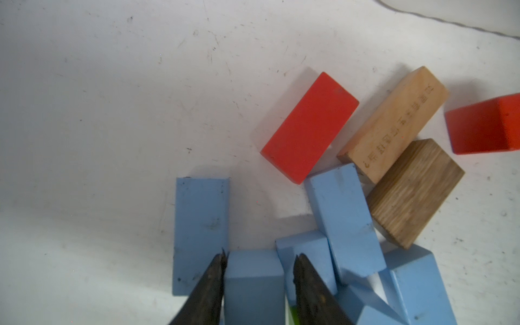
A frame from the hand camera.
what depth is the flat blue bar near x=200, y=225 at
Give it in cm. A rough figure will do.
It's about 10 cm away.
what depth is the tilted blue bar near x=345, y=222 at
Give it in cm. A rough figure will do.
It's about 11 cm away.
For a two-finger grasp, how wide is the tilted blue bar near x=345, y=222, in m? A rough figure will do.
Best guess: 0.03 m.
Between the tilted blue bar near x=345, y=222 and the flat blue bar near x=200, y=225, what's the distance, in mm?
approx 85 mm
